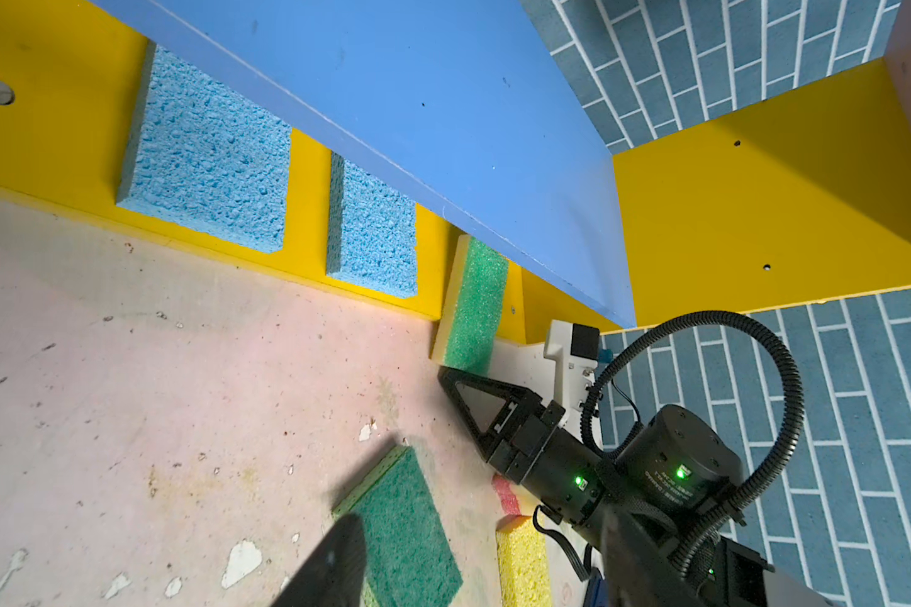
Input: If the camera were pointing due south, would the green-backed sponge at pixel (x=414, y=580) be east or west of the light blue sponge at pixel (x=208, y=147)?
[A] east
[B] west
Output: [B]
Input: Which way could the green-backed sponge at pixel (x=414, y=580) slide in the image and risk hitting the light blue sponge at pixel (x=208, y=147), left or right?
[A] right
[B] left
Output: [B]
Input: If the items were numbered upward starting from the bottom of the picture, which of the green-backed sponge at pixel (x=414, y=580) or the light green sponge at pixel (x=472, y=307) gets the larger number?
[A] the green-backed sponge
[B] the light green sponge
Output: [B]
Input: Reading the picture upward from its lower edge, which comes last, the green-backed sponge at pixel (x=414, y=580) or the light green sponge at pixel (x=472, y=307)?
[A] the light green sponge
[B] the green-backed sponge
Output: [A]
Input: Switching sharp focus from the light blue sponge at pixel (x=208, y=147) to the light green sponge at pixel (x=472, y=307), should the focus distance move nearer or farther?
[A] farther
[B] nearer
Output: [A]
